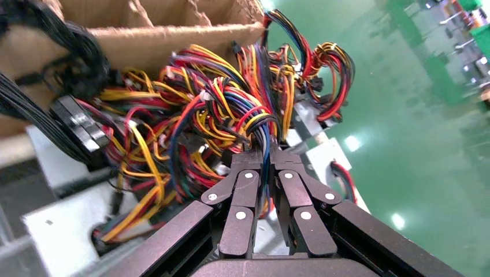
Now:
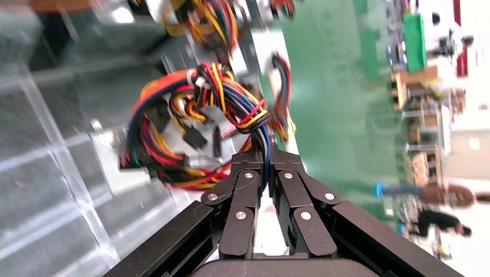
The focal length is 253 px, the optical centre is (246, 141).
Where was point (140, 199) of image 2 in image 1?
out of view
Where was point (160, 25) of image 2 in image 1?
hidden
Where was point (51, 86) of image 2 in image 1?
hidden
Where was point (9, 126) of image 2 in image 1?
out of view
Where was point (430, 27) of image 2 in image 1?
out of view
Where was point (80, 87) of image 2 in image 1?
hidden
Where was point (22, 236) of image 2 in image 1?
out of view
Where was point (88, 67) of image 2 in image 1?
hidden
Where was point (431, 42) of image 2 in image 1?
out of view
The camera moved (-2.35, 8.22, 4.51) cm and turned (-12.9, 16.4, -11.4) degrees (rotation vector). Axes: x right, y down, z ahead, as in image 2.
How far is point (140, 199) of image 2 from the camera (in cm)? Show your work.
In image 1: out of view, so can't triangulate
Depth ≈ 36.6 cm
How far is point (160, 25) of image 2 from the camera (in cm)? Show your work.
In image 1: hidden, so can't triangulate
Depth ≈ 25.0 cm
